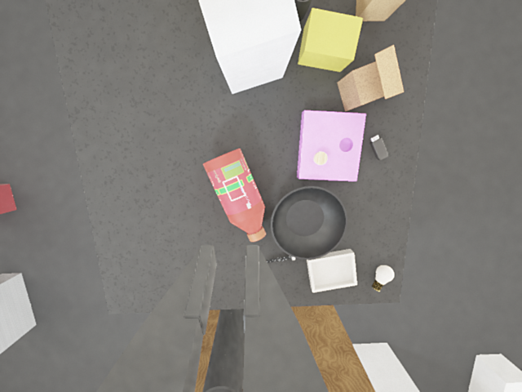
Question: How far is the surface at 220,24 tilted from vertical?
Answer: 90 degrees.

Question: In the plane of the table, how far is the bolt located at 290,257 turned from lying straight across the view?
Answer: 11 degrees.

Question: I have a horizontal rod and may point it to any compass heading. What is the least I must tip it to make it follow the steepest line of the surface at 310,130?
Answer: 0 degrees.

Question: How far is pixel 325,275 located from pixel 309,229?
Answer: 4 in.

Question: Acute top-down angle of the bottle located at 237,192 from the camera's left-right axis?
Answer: 67 degrees.

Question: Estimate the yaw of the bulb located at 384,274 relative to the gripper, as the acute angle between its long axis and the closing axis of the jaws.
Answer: 67 degrees.

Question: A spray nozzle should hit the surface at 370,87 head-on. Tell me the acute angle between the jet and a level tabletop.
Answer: 90 degrees.

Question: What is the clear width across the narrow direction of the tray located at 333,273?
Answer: 2 in.

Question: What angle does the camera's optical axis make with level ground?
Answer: 77 degrees.

